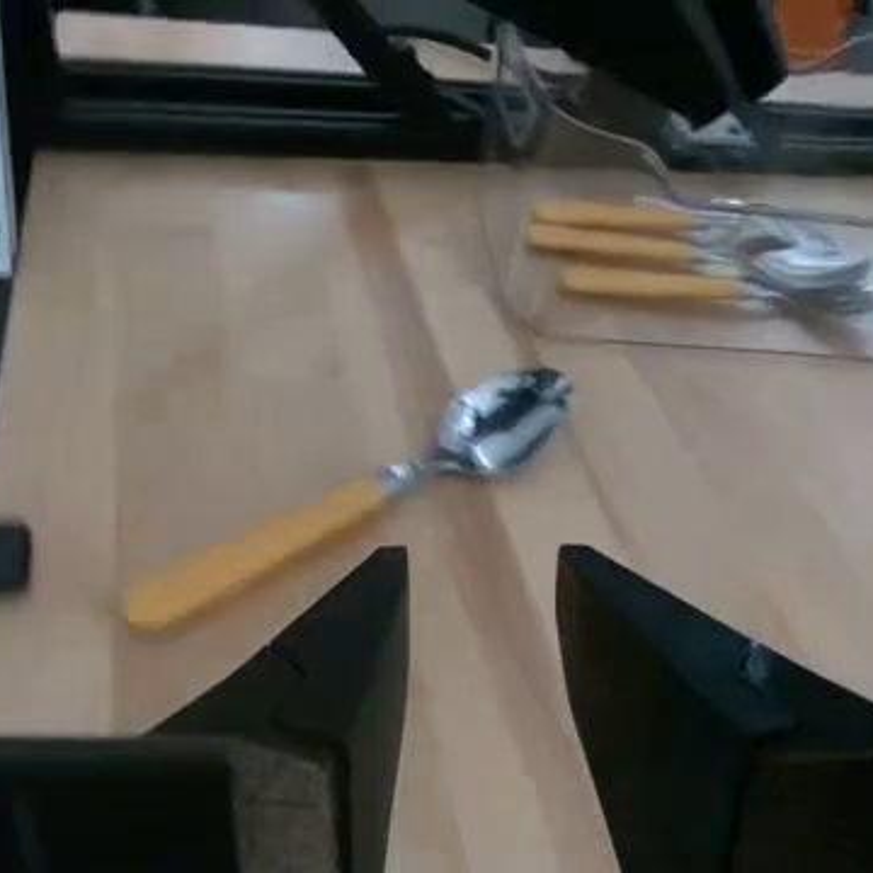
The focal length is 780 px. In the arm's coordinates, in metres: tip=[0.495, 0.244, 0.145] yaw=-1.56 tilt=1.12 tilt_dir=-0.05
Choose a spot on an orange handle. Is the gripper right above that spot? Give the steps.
Orange handle: pixel (352, 495)
Where the gripper would land: (385, 853)
Offset right in the picture ≈ -0.016 m
Offset up in the picture ≈ 0.116 m
Picture right, in the arm's axes = (cos(yaw), sin(yaw)) = (cos(-1.56), sin(-1.56)) = (0.011, -1.000)
Picture up, in the arm's axes = (-sin(yaw), cos(yaw)) = (1.000, 0.011)
Move = offset right * picture right + offset up * picture up = -0.016 * (0.011, -1.000) + 0.116 * (1.000, 0.011) = (0.116, 0.017) m
New position = tip + move = (0.495, 0.244) + (0.116, 0.017) = (0.611, 0.261) m
Distance to move = sqrt(0.116^2 + 0.017^2) = 0.117 m
Lined up (within 0.02 m)? 0.117 >= 0.02, so no
